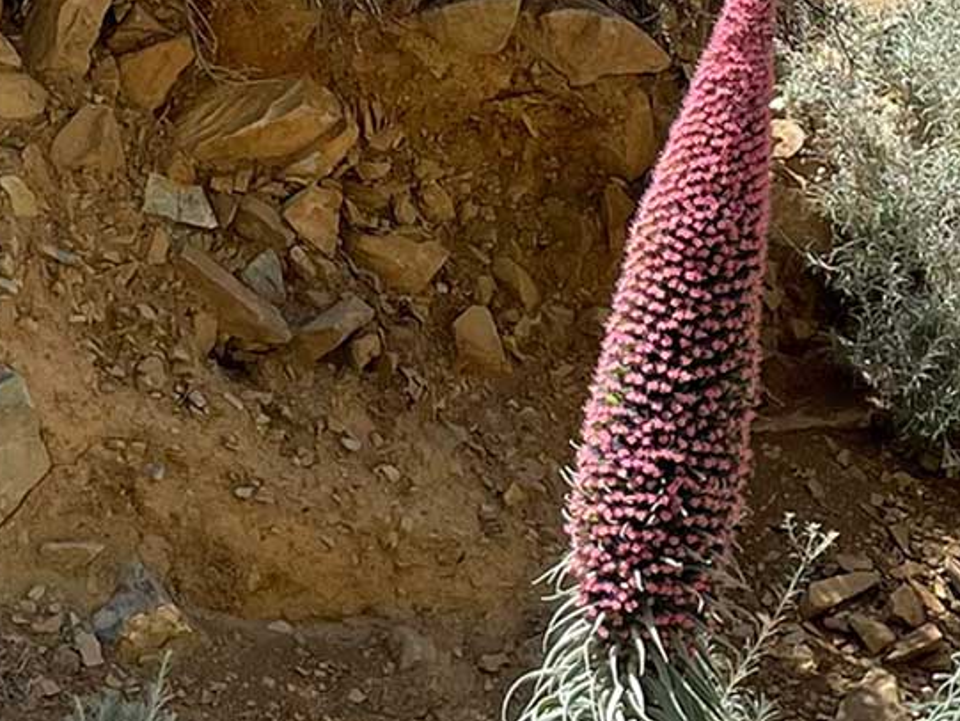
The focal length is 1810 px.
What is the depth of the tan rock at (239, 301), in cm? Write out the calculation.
Edges: (175, 259), (286, 345)
True size: about 36.7 cm
Size in the image = sqrt((286 - 175)^2 + (345 - 259)^2) = 140 px
Depth = focal length * true size / size in the image = 1810 * 36.7 / 140 = 474.5 cm
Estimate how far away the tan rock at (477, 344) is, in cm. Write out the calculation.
Edges: (468, 306), (491, 376)
True size: about 20.9 cm
Size in the image = sqrt((491 - 468)^2 + (376 - 306)^2) = 74 px
Depth = focal length * true size / size in the image = 1810 * 20.9 / 74 = 511.2 cm
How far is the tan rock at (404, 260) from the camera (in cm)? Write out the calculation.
Edges: (350, 244), (445, 264)
True size: about 27.5 cm
Size in the image = sqrt((445 - 350)^2 + (264 - 244)^2) = 97 px
Depth = focal length * true size / size in the image = 1810 * 27.5 / 97 = 513.1 cm
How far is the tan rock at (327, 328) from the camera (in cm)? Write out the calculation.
Edges: (295, 354), (368, 303)
True size: about 23.8 cm
Size in the image = sqrt((368 - 295)^2 + (354 - 303)^2) = 89 px
Depth = focal length * true size / size in the image = 1810 * 23.8 / 89 = 484.0 cm
